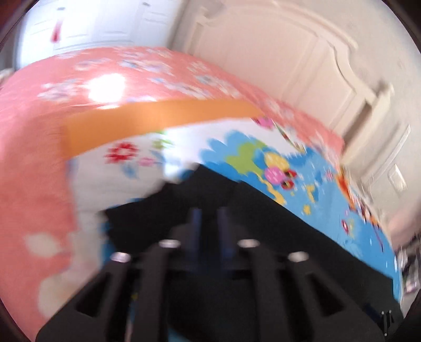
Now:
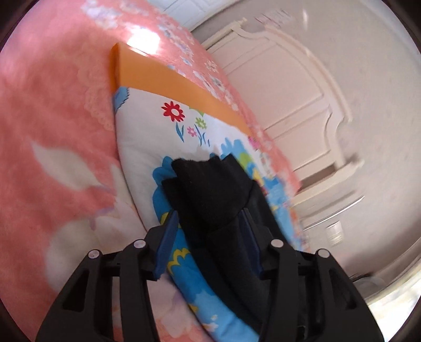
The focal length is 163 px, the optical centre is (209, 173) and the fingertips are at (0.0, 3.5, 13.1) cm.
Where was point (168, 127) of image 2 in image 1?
[116, 174]
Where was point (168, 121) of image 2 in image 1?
[116, 168]
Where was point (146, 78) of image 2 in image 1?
[93, 135]
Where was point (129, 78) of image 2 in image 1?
[78, 145]
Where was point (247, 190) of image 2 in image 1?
[222, 197]
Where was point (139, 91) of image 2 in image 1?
[85, 154]
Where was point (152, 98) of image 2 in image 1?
[98, 152]
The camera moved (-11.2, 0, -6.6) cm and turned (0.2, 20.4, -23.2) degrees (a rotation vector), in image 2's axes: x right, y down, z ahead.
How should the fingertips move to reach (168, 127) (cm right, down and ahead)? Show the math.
Same point in image 1: (116, 174)
Lens distortion: too large to triangulate
Depth by eye ≈ 19.4 cm
Right of the camera ≈ -5.3 cm
Down from the camera ≈ -5.7 cm
From the fingertips = (right, down, depth) - fingertips = (-5.3, -5.7, 19.4) - (0.0, 3.5, 13.1) = (-5.3, -9.2, 6.3) cm
If I closed now, would that point be between the fingertips? no
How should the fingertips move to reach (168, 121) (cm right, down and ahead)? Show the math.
Same point in image 1: (116, 168)
Lens distortion: too large to triangulate
Depth by eye ≈ 19.8 cm
Right of the camera ≈ -5.4 cm
Down from the camera ≈ -6.6 cm
From the fingertips = (right, down, depth) - fingertips = (-5.4, -6.6, 19.8) - (0.0, 3.5, 13.1) = (-5.4, -10.1, 6.7) cm
If I closed now, would that point be between the fingertips? no
